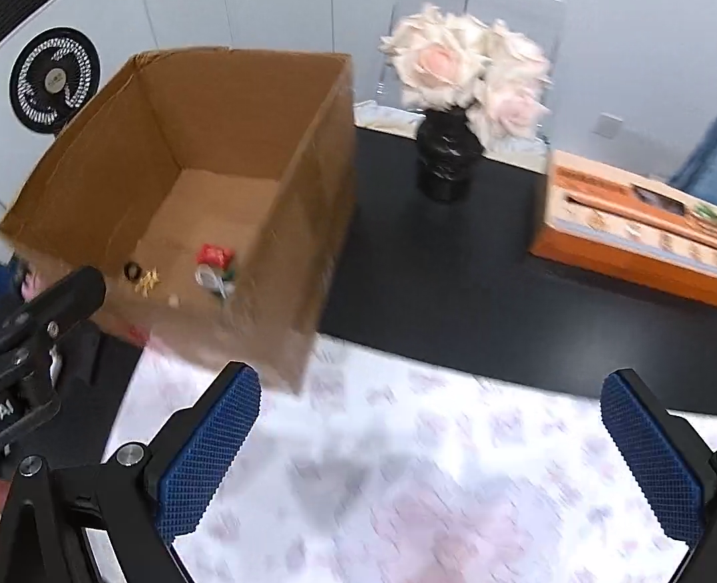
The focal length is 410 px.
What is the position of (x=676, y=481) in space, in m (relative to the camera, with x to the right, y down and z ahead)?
(0.067, 0.045, 0.063)

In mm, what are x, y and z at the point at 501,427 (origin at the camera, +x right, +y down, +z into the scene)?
(146, 146, 401)

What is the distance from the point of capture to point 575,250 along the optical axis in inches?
17.81

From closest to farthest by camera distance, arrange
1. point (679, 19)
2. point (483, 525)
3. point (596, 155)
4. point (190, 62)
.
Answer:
1. point (483, 525)
2. point (190, 62)
3. point (679, 19)
4. point (596, 155)

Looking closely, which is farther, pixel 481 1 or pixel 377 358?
pixel 481 1

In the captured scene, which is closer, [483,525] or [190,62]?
[483,525]

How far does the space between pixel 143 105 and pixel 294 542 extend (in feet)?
1.743

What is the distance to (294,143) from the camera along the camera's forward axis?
468 mm

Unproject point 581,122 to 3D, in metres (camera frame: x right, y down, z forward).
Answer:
(0.734, -0.563, 1.150)

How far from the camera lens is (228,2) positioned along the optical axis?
1.142 m

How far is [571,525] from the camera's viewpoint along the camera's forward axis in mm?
343

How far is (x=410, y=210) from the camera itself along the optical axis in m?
0.531

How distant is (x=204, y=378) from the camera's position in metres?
0.442

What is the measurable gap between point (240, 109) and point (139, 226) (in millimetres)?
218

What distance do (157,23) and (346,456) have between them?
67.64 inches

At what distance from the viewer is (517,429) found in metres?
0.398

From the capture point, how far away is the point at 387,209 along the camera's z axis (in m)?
0.533

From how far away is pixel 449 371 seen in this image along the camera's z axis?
432mm

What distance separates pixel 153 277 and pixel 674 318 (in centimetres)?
68.7

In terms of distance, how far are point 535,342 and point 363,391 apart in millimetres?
202

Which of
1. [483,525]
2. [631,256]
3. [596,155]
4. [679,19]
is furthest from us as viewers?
[596,155]

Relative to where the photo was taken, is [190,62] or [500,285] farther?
[500,285]

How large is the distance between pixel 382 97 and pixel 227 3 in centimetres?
72.4
